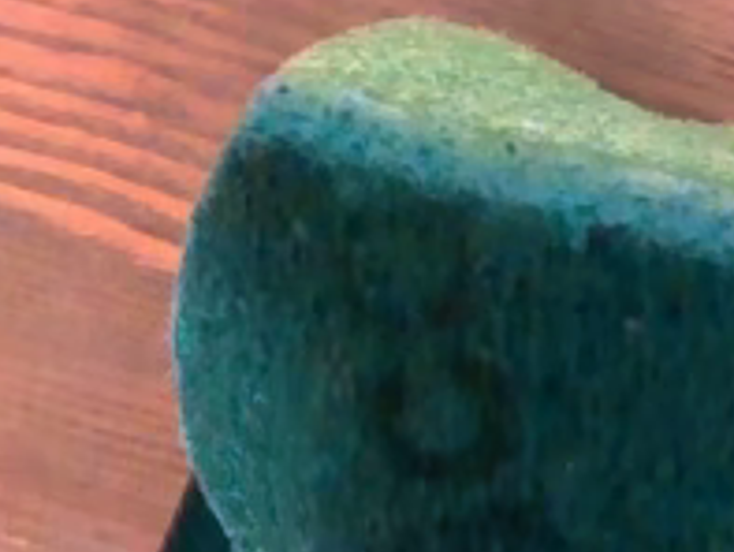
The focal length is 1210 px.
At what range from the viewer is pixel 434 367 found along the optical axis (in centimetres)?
7.8

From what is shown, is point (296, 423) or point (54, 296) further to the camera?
point (54, 296)

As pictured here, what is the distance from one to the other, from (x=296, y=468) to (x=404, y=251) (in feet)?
0.057

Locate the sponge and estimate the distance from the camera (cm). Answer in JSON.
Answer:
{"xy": [583, 427], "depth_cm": 7.5}

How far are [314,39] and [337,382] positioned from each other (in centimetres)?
28.9

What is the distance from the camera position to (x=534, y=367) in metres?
0.076

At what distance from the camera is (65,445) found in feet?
1.035

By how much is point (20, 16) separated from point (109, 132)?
4.5 cm

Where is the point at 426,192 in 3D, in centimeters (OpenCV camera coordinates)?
(0.4, -0.5, 7.8)

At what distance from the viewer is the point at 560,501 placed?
75 millimetres

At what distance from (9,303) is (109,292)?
25 millimetres

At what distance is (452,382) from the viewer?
77 millimetres

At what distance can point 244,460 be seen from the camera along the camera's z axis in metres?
0.089

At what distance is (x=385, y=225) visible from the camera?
3.13 inches

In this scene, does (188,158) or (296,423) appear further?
(188,158)

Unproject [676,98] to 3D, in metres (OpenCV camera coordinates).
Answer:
(0.091, -0.052, 0.350)

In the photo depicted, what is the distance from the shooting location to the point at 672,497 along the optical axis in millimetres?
75
